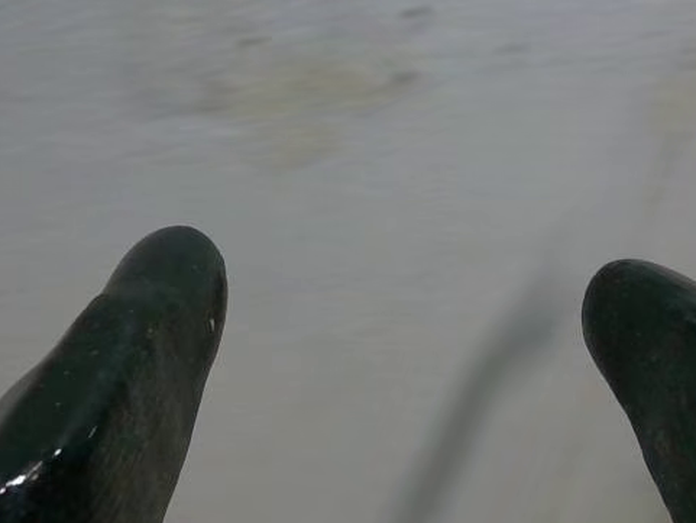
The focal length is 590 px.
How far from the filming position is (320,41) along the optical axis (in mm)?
223

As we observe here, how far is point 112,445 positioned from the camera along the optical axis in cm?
6.2

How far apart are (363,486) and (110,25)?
1.049ft

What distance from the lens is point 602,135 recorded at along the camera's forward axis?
30.5 centimetres

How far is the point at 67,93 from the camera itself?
7.96 inches

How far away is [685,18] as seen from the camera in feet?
0.924

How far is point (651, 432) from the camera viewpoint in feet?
0.270

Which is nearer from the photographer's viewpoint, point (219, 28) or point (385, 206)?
point (219, 28)

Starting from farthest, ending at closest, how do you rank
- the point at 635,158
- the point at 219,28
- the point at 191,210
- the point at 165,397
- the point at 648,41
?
the point at 635,158 → the point at 648,41 → the point at 191,210 → the point at 219,28 → the point at 165,397

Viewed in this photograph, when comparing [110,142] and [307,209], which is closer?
[110,142]

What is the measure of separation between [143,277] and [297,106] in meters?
0.165

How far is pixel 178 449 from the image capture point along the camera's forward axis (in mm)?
83

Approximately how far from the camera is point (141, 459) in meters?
0.068

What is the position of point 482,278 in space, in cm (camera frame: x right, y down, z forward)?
(7.7, 1.0, 33.1)

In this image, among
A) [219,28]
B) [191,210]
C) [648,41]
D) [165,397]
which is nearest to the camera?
[165,397]

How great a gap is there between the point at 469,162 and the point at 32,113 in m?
0.185

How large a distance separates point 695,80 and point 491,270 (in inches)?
5.96

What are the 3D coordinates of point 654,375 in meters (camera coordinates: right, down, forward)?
(0.043, 0.016, 0.081)

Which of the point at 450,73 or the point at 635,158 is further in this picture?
the point at 635,158

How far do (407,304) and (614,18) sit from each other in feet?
0.572

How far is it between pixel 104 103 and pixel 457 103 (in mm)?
146

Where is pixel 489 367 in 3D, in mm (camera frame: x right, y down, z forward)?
(92, 68, 377)

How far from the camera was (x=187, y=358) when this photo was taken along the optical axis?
8.3 centimetres
